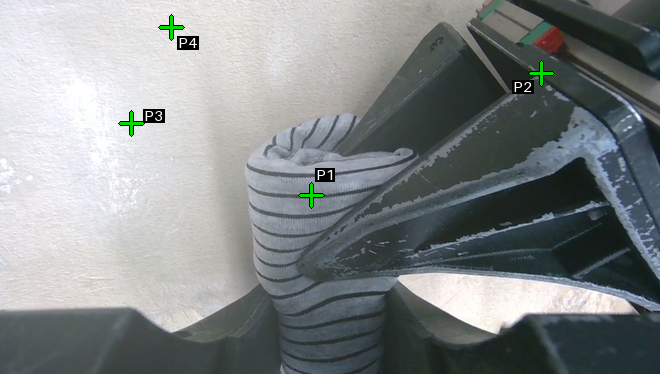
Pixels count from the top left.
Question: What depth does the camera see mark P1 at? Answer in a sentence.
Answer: The photo places mark P1 at a depth of 95 mm.

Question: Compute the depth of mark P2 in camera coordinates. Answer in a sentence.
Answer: Measured from the camera, mark P2 is 73 mm away.

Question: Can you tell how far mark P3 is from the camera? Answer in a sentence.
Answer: Mark P3 has a depth from the camera of 110 mm.

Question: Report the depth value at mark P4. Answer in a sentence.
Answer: The camera depth at mark P4 is 104 mm.

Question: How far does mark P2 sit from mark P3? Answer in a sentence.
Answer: Going straight from mark P3 to mark P2 covers 118 mm.

